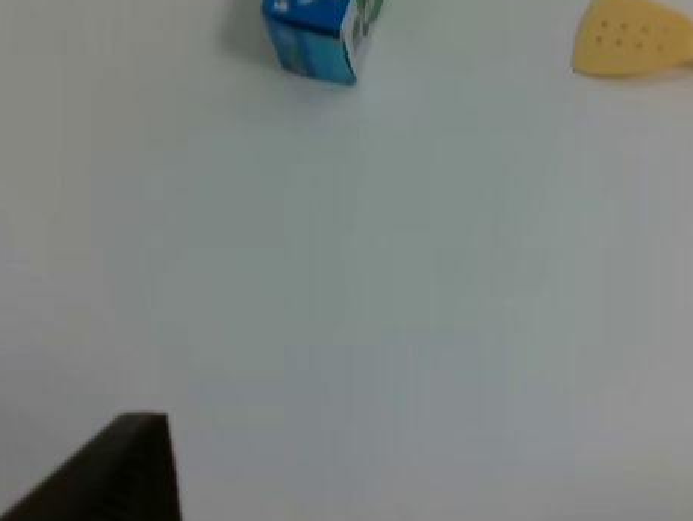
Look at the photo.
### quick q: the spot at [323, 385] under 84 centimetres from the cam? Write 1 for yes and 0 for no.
1

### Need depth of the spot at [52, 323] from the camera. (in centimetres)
around 45.6 centimetres

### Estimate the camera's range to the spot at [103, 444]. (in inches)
around 4.5 inches

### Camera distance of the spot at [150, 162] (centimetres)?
around 47.6 centimetres

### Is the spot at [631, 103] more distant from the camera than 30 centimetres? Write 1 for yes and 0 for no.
1

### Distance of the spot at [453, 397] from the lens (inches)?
around 16.8 inches

